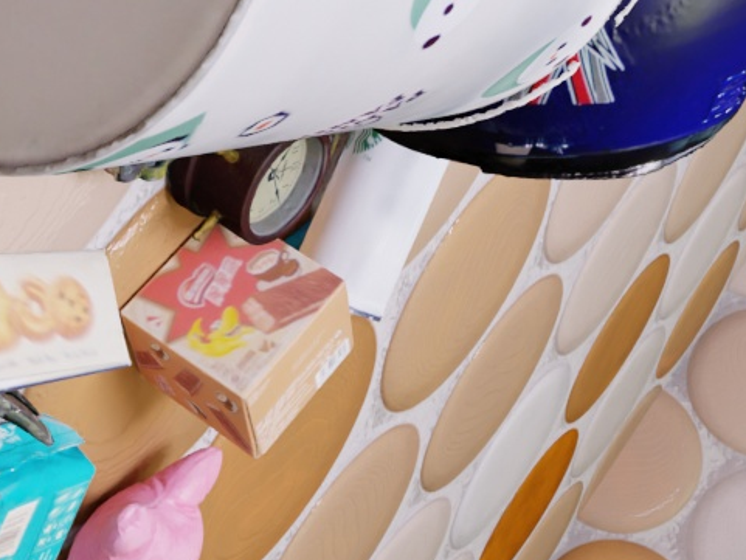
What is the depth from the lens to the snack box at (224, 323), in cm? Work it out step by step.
Opposite edges: (304, 255), (176, 402)
Physical span parallel to the image plane: about 11.3 cm
Apparent span = sqrt((304 - 176)^2 + (402 - 255)^2) = 195 px
Focal length: about 1420 px
Depth = focal length * physical span / apparent span = 1420 * 11.3 / 195 = 82.3 cm
